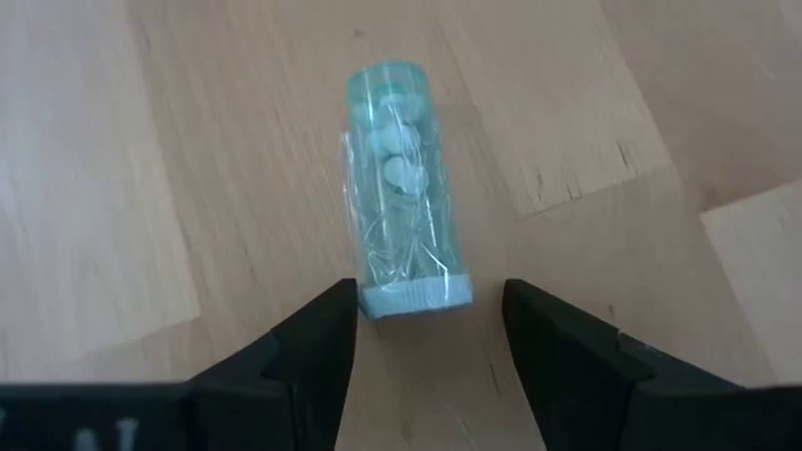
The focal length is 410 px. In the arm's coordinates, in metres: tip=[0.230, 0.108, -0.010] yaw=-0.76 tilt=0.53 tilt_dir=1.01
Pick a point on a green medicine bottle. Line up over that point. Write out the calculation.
Green medicine bottle: pixel (400, 188)
Spot straight below the gripper: (441, 292)
Offset right in the picture: about -0.011 m
Offset up in the picture: about 0.026 m
Picture right, in the arm's axes = (cos(yaw), sin(yaw)) = (cos(-0.76), sin(-0.76)) = (0.725, -0.689)
Picture up, in the arm's axes = (-sin(yaw), cos(yaw)) = (0.689, 0.725)
Move = offset right * picture right + offset up * picture up = -0.011 * (0.725, -0.689) + 0.026 * (0.689, 0.725) = (0.010, 0.026) m
Goal = tip + move = (0.230, 0.108) + (0.010, 0.026) = (0.240, 0.134) m
Distance to move = sqrt(0.010^2 + 0.026^2) = 0.028 m
Already lined up (within 0.02 m)? 0.028 >= 0.02, so no
